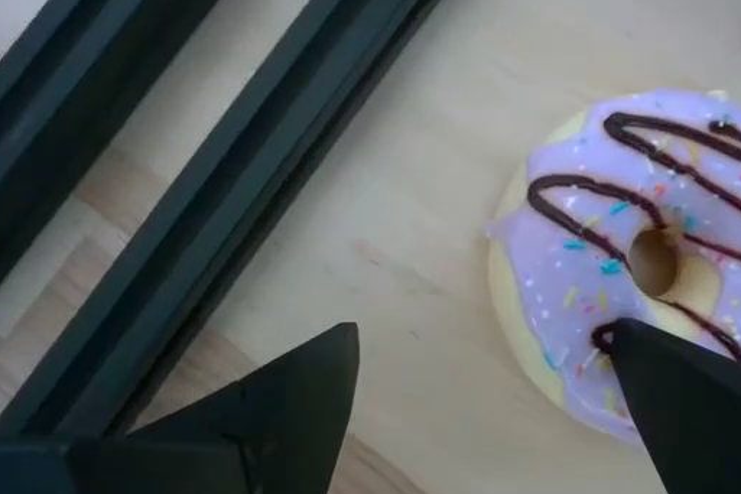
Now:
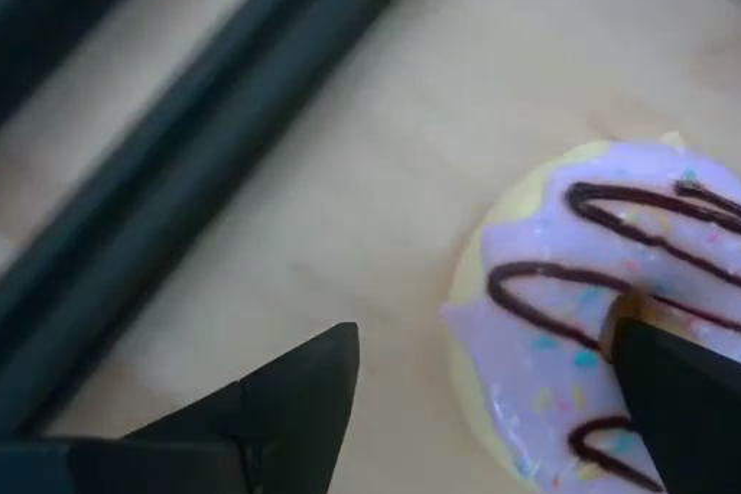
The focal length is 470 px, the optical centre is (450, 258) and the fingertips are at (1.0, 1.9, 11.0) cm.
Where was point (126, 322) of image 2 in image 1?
[217, 298]
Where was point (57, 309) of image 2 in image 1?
[163, 286]
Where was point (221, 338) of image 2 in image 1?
[295, 312]
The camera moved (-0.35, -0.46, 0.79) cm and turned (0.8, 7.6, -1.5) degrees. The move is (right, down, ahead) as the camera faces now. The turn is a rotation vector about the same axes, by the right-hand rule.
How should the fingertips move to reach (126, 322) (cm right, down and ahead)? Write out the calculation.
Match in image 1: (217, 298)
Lens distortion: small
Corrected for the turn = (217, 298) rotated by (-0.8, -7.6, 1.5) degrees = (132, 301)
Parallax in y = 301 - 322 = -21 px
Pixels from centre = 301 - 258 = 43 px
Depth = (focal length · move down - pixels from centre · move ahead) / parallax = (470 · (-0.46) - 43 · 0.79) / (-21) = (-216.2 - 33.97) / (-21) = -250.17 / (-21) = 11.9 cm
Right of the camera = (x - centre x) · depth / focal length = (126 - 450) · 11.9 / 470 = -8.2 cm
Down from the camera = (y - centre y) · depth / focal length = (322 - 258) · 11.9 / 470 = 1.6 cm
Offset = (right, down, depth) - fingertips = (-8.2, 1.6, 11.9) - (1.0, 1.9, 11.0) = (-9.2, -0.3, 0.9) cm
Would the fingertips close on that exact spot? no
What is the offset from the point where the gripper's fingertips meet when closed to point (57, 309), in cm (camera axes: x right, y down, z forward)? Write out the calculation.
Match in image 1: (163, 286)
Lens distortion: small
Corrected for the turn = (163, 286) rotated by (-0.8, -7.6, 1.5) degrees = (68, 287)
Parallax in y = 287 - 309 = -22 px
Pixels from centre = 287 - 258 = 29 px
Depth = (focal length · move down - pixels from centre · move ahead) / parallax = (470 · (-0.46) - 29 · 0.79) / (-22) = (-216.2 - 22.91) / (-22) = -239.11 / (-22) = 10.9 cm
Right of the camera ≈ -9.3 cm
Down from the camera ≈ 1.2 cm
Offset = (right, down, depth) - fingertips = (-9.3, 1.2, 10.9) - (1.0, 1.9, 11.0) = (-10.3, -0.7, -0.1) cm
Would the fingertips close on that exact spot? no
